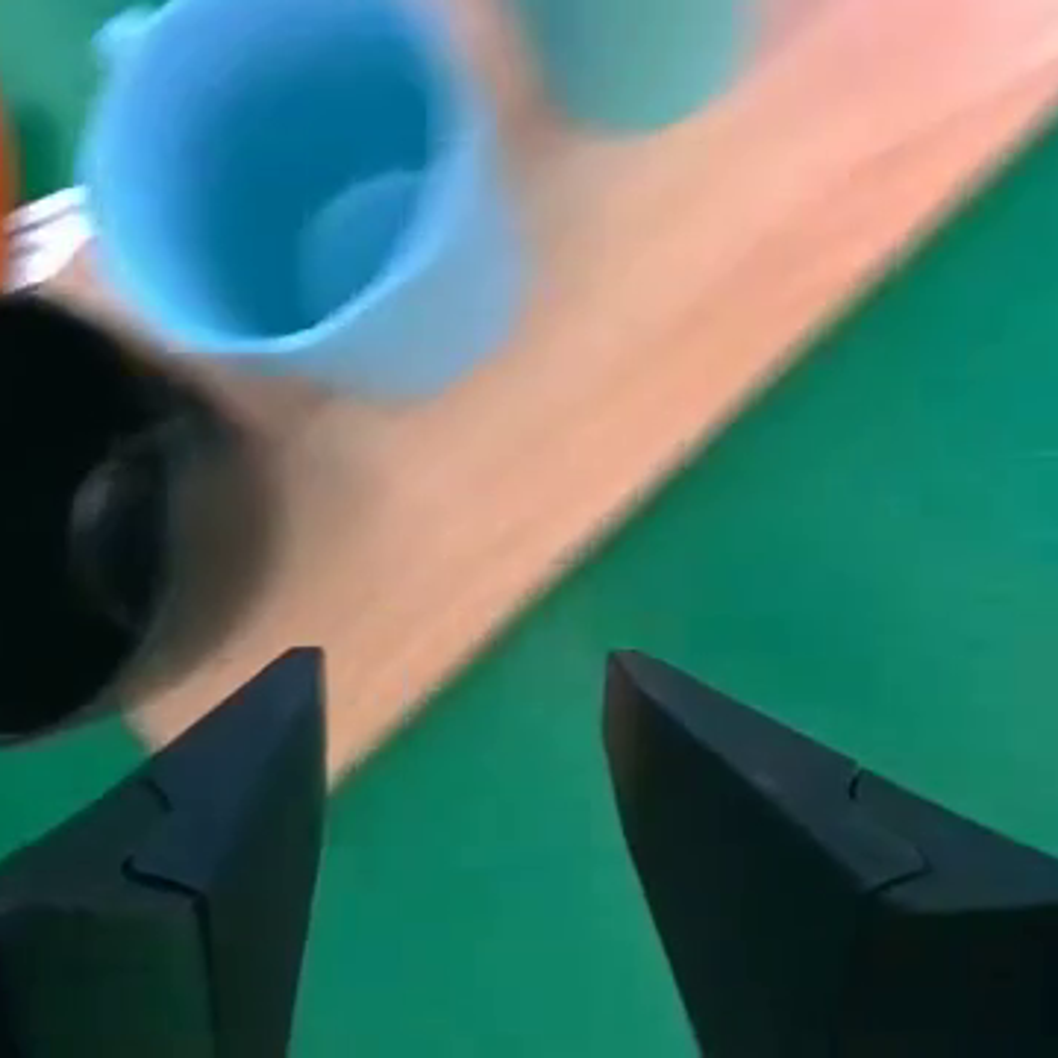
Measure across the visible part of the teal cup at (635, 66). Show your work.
Real size ≈ 5.5 cm
Edges: (539, 66), (736, 66)
Size in the image = 736 - 539 = 197 px
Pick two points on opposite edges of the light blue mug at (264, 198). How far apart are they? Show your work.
Real size ≈ 9.5 cm
Edges: (92, 198), (506, 198)
Size in the image = 506 - 92 = 414 px
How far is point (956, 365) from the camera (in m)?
0.281
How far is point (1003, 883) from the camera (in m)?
0.061
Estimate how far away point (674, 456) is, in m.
0.264
